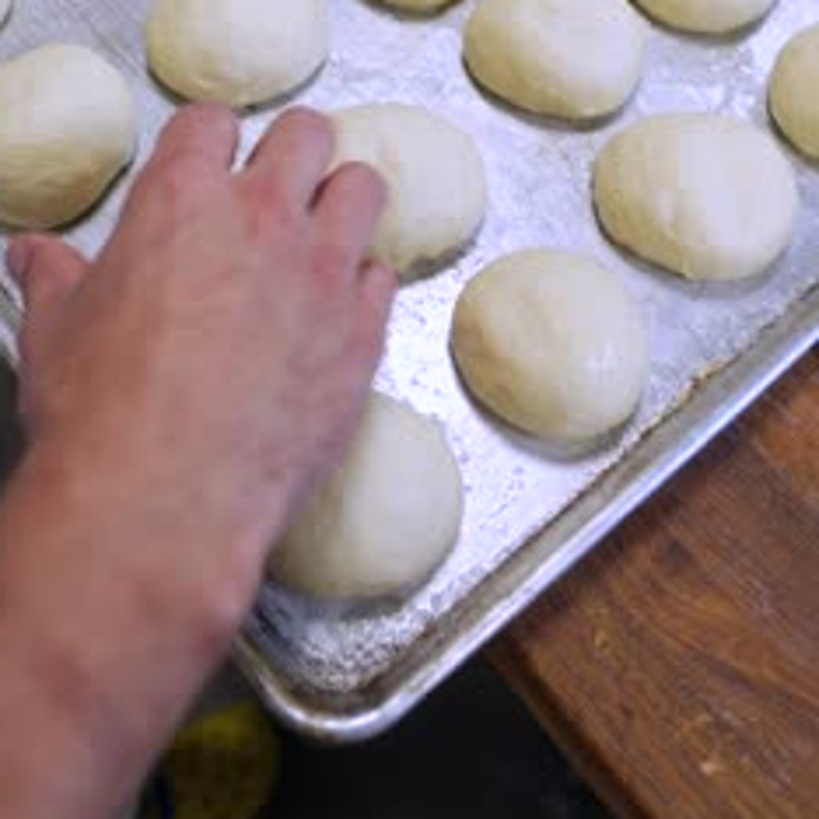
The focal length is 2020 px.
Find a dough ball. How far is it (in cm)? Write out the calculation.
Position in the image: (376, 512)
Opposite edges: (316, 596), (439, 425)
Size in the image = sqrt((439 - 316)^2 + (596 - 425)^2) = 211 px
Actual size ≈ 7.5 cm
Distance from the camera = focal length * actual size / size in the image = 2020 * 7.5 / 211 = 71.8 cm
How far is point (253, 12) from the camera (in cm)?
85.8
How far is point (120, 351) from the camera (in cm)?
59.2
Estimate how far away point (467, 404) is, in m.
0.784
